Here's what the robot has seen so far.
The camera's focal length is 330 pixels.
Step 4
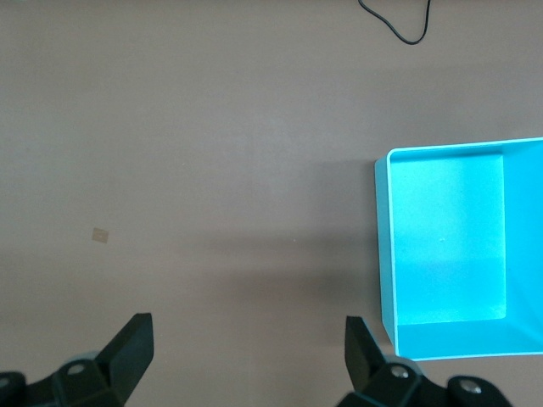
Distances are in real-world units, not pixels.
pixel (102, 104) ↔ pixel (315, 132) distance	379 millimetres
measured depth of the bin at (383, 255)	534 millimetres
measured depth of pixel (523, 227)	531 millimetres
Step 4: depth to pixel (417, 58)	554 millimetres
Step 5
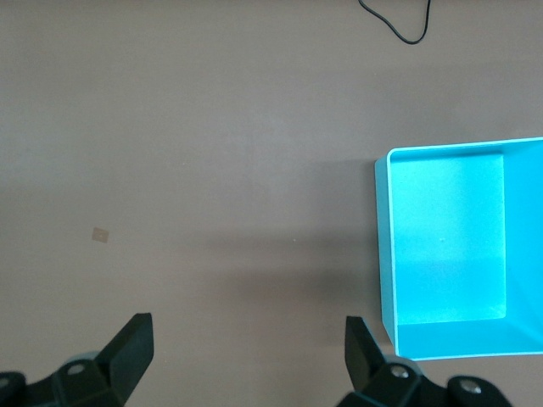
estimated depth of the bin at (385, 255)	527 millimetres
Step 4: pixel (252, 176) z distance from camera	578 millimetres
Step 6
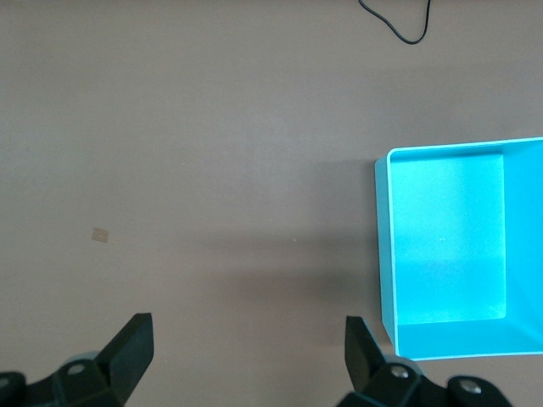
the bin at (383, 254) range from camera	535 millimetres
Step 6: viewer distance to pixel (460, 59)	552 millimetres
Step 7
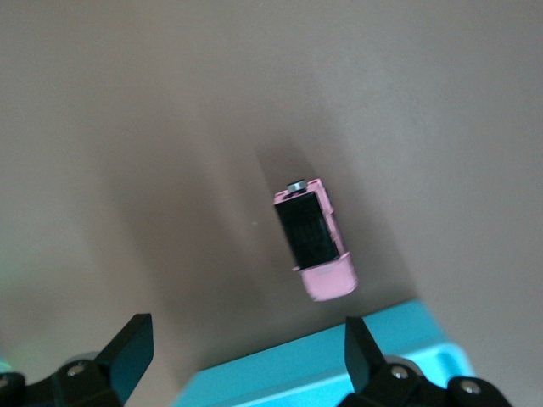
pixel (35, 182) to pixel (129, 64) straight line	201 millimetres
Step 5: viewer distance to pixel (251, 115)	570 millimetres
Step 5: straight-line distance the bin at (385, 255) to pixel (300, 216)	155 millimetres
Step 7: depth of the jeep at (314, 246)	319 millimetres
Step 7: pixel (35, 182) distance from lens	418 millimetres
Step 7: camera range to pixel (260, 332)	394 millimetres
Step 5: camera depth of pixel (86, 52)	572 millimetres
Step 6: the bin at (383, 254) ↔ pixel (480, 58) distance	371 millimetres
